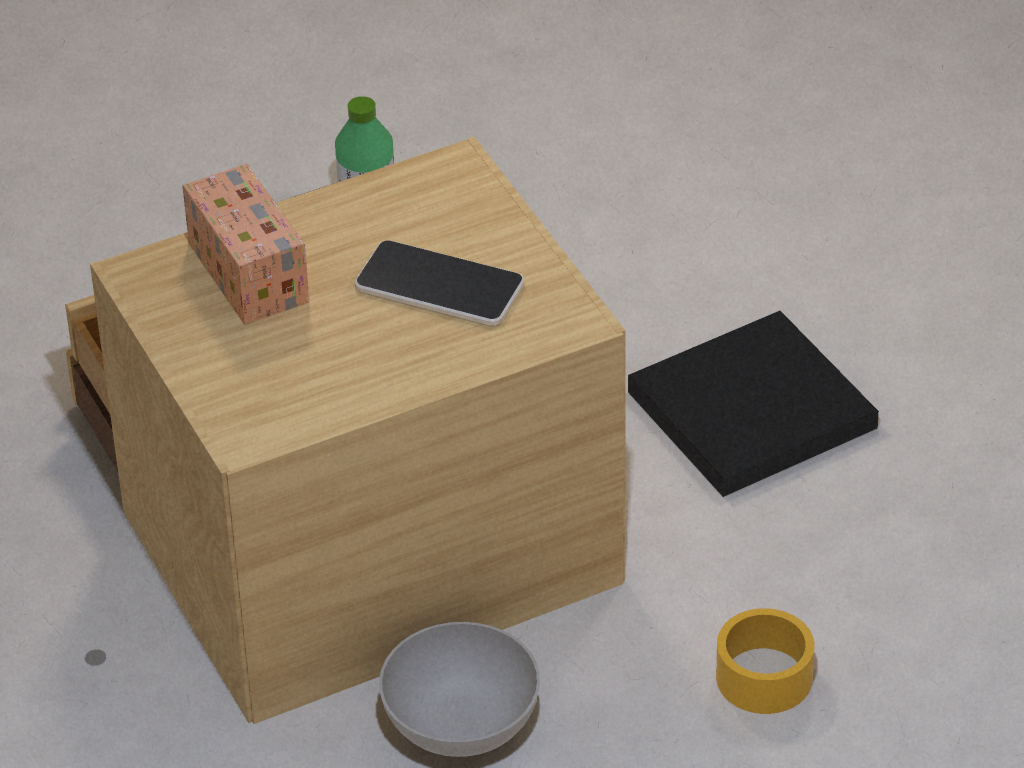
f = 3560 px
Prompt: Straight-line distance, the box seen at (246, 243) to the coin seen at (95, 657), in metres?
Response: around 0.46 meters

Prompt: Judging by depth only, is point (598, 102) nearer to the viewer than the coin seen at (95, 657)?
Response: nope

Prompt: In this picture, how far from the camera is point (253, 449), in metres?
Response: around 3.19 meters

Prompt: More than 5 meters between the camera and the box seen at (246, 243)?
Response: nope

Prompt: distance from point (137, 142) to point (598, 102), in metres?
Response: around 0.53 meters

